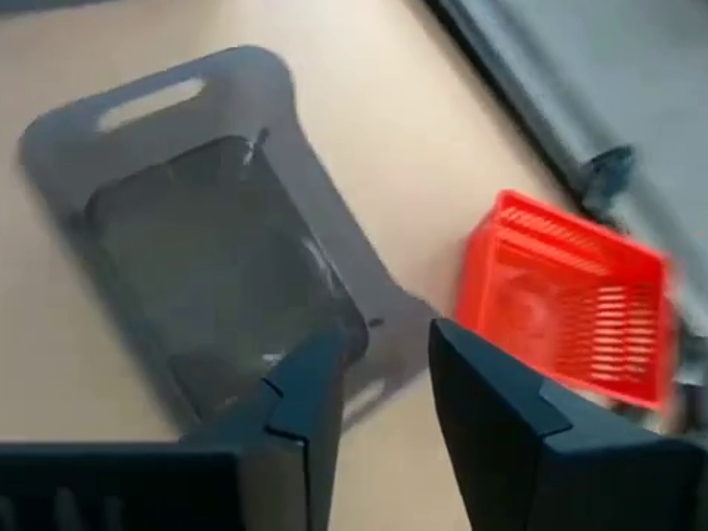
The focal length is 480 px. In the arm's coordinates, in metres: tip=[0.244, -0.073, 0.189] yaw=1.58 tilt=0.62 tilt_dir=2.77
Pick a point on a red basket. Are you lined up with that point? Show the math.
Red basket: at (564, 285)
Spot straight below the gripper: (289, 358)
Offset right in the picture ≈ 0.213 m
Offset up in the picture ≈ 0.057 m
Picture right, in the arm's axes = (cos(yaw), sin(yaw)) = (cos(1.58), sin(1.58)) = (-0.009, 1.000)
Picture up, in the arm's axes = (-sin(yaw), cos(yaw)) = (-1.000, -0.009)
Move = offset right · picture right + offset up · picture up = 0.213 · (-0.009, 1.000) + 0.057 · (-1.000, -0.009) = (-0.059, 0.212) m
Target = tip + move = (0.244, -0.073) + (-0.059, 0.212) = (0.185, 0.139) m
Distance to move = √((-0.059)² + 0.212²) = 0.220 m
Lined up (within 0.02 m)? 0.220 ≥ 0.02, so no
